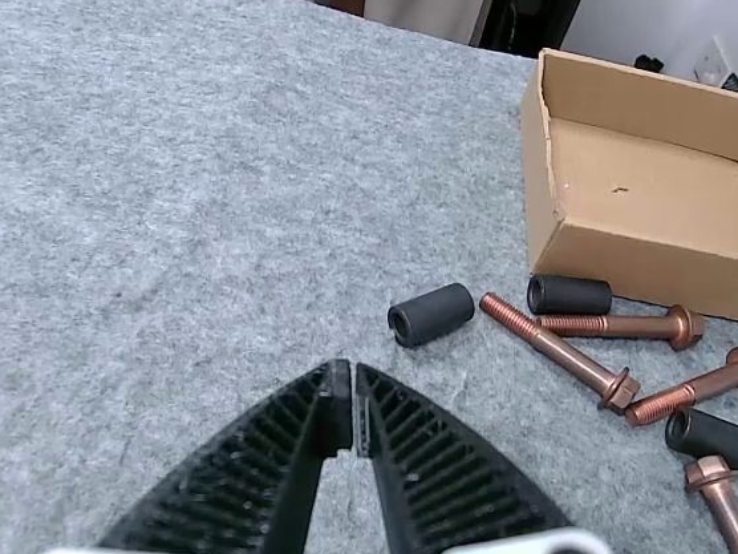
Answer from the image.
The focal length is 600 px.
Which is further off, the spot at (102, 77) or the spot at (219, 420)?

spot at (102, 77)

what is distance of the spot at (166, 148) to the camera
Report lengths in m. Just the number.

0.352

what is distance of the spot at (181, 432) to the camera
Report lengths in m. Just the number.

0.233

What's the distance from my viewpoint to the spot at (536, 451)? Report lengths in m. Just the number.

0.236

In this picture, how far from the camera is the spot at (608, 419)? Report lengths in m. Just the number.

0.246

